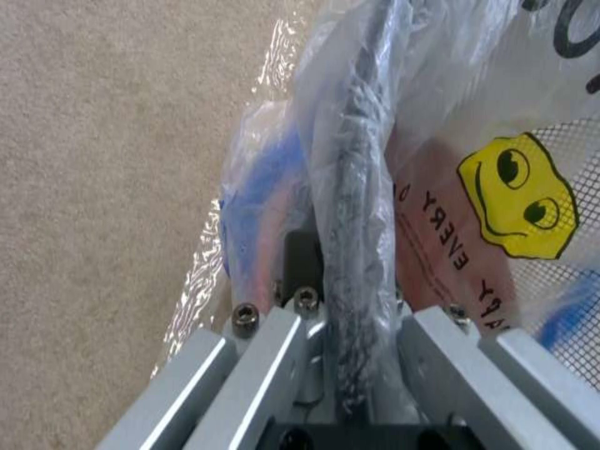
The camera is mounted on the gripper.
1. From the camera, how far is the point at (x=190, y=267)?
It's about 34.5 cm away.
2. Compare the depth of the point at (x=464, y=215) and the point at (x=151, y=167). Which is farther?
Probably the point at (x=151, y=167).
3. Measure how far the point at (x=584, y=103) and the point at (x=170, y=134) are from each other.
Roughly 36.3 cm.
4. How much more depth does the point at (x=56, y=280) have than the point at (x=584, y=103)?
Close to 16.5 cm.
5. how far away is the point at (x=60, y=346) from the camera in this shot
It's roughly 30.4 cm from the lens.
